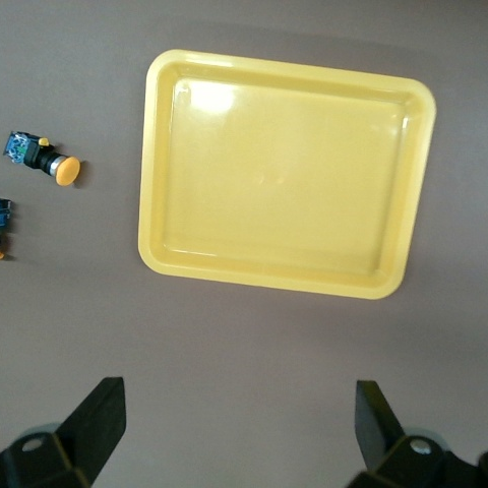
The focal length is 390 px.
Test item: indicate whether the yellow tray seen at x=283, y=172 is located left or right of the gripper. right
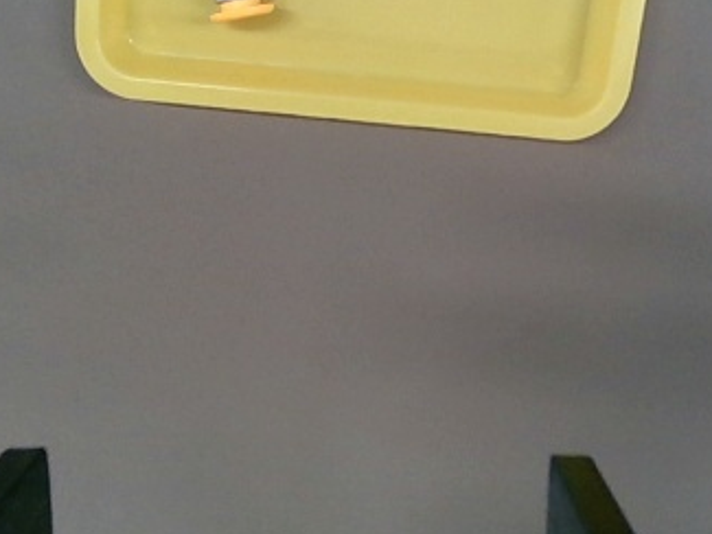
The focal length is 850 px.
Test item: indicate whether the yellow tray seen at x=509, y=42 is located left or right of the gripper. right
